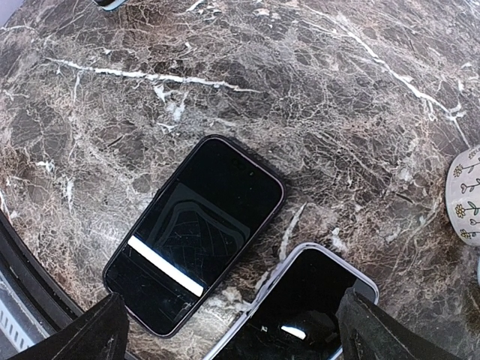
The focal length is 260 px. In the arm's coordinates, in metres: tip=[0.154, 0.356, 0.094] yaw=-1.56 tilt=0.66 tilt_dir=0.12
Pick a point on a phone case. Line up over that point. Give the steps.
Phone case: at (280, 269)
Where the gripper would land: (244, 277)
Gap right in the image ≈ 0.025 m
Gap up in the image ≈ 0.008 m
Image right, in the arm's axes = (cos(yaw), sin(yaw)) = (cos(-1.56), sin(-1.56)) = (0.011, -1.000)
Image up, in the arm's axes = (-sin(yaw), cos(yaw)) = (1.000, 0.011)
Move = gap right × image right + gap up × image up = 0.025 × (0.011, -1.000) + 0.008 × (1.000, 0.011) = (0.008, -0.025) m
Target = tip + move = (0.154, 0.356) + (0.008, -0.025) = (0.162, 0.331) m
Length of the move = √(0.008² + (-0.025)²) = 0.026 m
Lined up already (within 0.02 m)? 0.026 ≥ 0.02, so no
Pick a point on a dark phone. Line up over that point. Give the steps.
Dark phone: at (215, 204)
Where the gripper would land: (244, 277)
Gap right in the image ≈ -0.018 m
Gap up in the image ≈ 0.052 m
Image right, in the arm's axes = (cos(yaw), sin(yaw)) = (cos(-1.56), sin(-1.56)) = (0.011, -1.000)
Image up, in the arm's axes = (-sin(yaw), cos(yaw)) = (1.000, 0.011)
Move = gap right × image right + gap up × image up = -0.018 × (0.011, -1.000) + 0.052 × (1.000, 0.011) = (0.052, 0.019) m
Target = tip + move = (0.154, 0.356) + (0.052, 0.019) = (0.206, 0.375) m
Length of the move = √(0.052² + 0.019²) = 0.055 m
Lined up already (within 0.02 m)? 0.055 ≥ 0.02, so no
